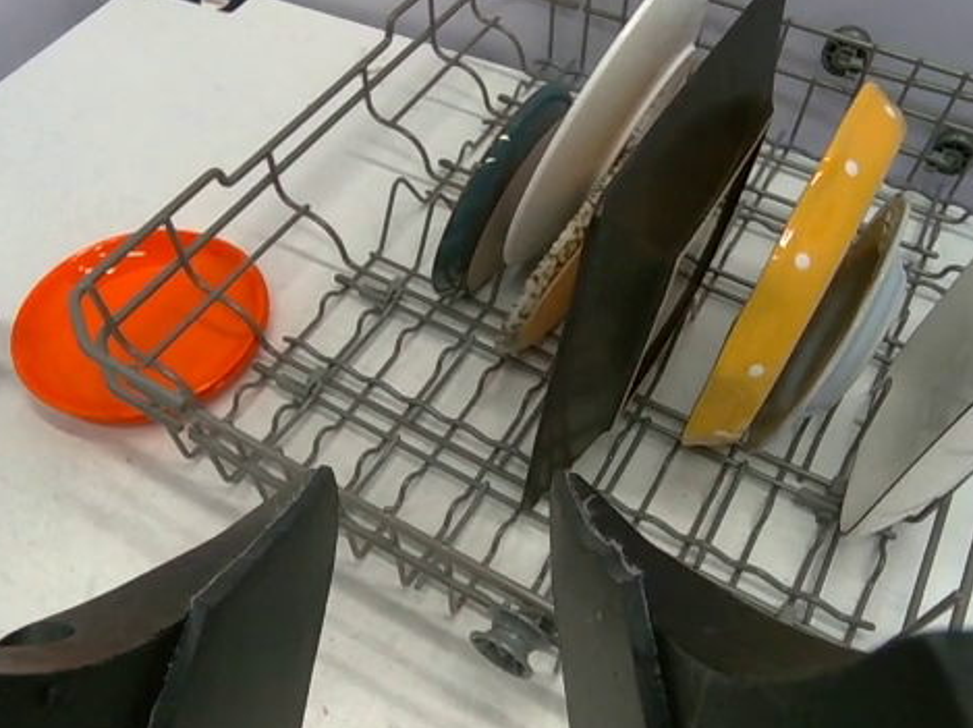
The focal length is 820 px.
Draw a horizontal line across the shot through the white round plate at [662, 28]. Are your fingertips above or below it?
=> below
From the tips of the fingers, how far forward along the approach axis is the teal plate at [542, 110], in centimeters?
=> 31.4
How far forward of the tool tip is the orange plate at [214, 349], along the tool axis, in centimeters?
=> 25.5
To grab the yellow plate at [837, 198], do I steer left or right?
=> right
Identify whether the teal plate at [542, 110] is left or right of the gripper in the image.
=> right
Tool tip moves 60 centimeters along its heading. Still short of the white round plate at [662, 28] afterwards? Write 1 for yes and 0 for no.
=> 0
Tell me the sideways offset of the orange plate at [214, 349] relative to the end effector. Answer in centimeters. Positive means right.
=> -15.5
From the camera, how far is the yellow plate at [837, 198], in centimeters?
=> 31.9
